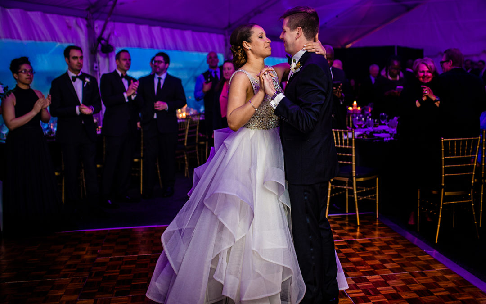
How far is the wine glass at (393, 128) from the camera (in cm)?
493.8
